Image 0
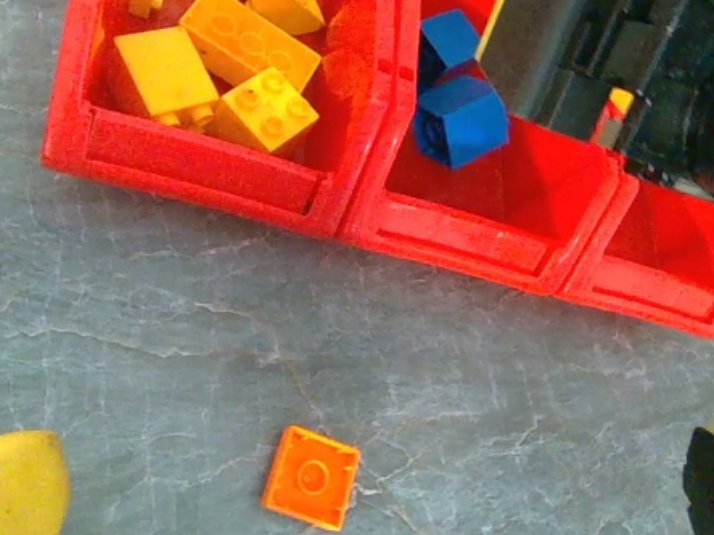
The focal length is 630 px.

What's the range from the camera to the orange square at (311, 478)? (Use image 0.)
Approximately 252 mm.
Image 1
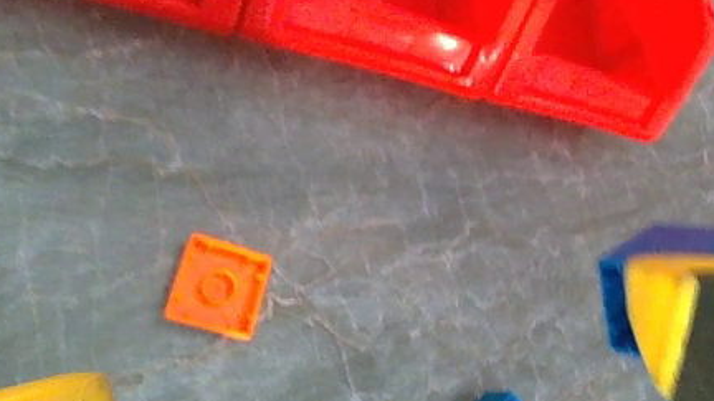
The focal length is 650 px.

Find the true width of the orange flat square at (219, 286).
Approximately 34 mm.
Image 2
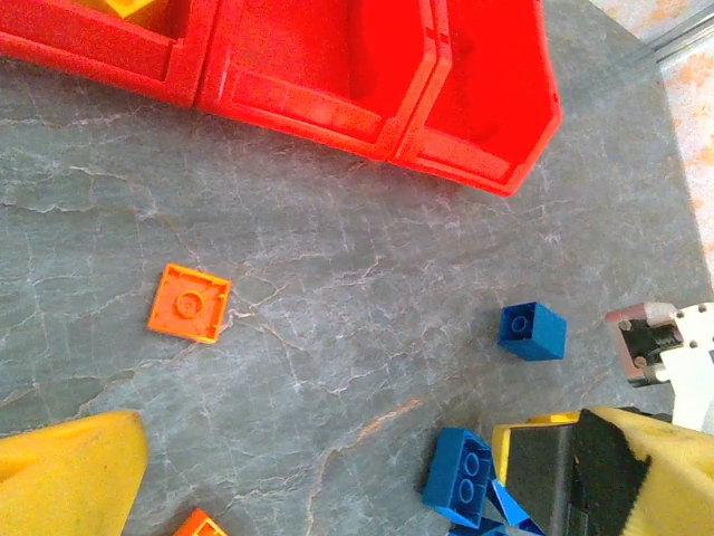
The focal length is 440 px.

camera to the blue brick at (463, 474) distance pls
Approximately 265 mm.
